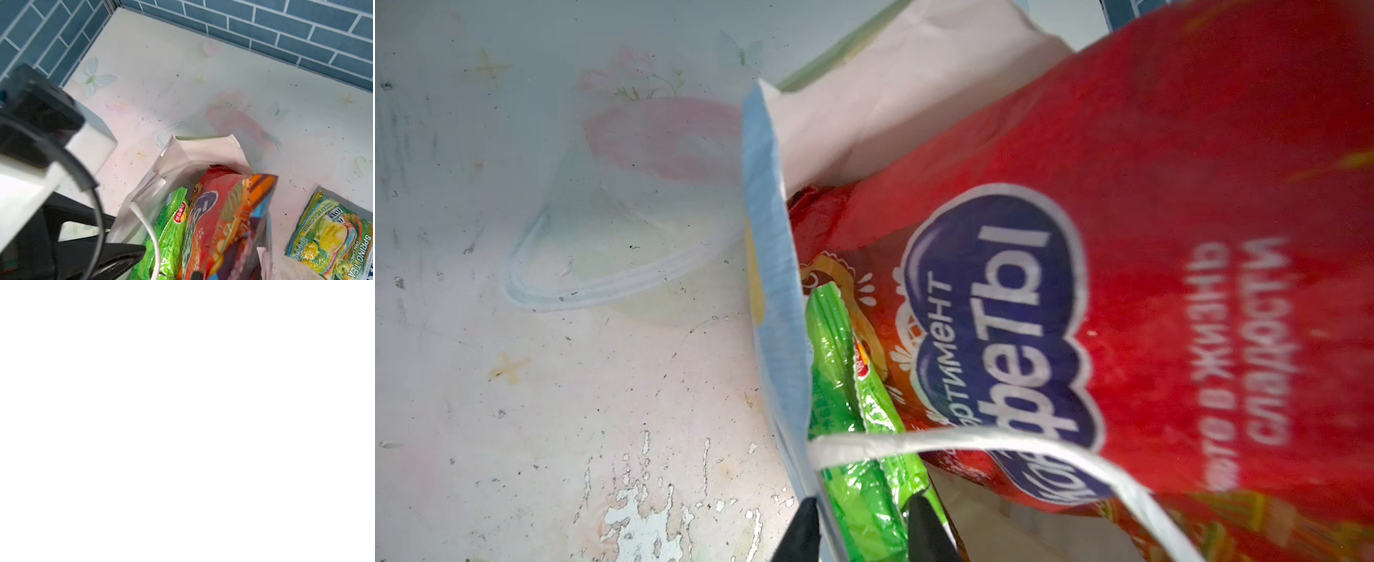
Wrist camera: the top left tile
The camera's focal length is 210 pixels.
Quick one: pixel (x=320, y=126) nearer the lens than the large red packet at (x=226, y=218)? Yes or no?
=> No
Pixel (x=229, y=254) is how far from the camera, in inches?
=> I'd estimate 3.1 in.
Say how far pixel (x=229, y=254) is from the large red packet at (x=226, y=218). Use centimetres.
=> Roughly 1.5 cm in a straight line.
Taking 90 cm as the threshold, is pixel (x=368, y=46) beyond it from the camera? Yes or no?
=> No
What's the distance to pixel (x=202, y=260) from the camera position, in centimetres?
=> I'd estimate 8.4 cm.
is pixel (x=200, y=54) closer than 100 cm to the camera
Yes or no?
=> Yes
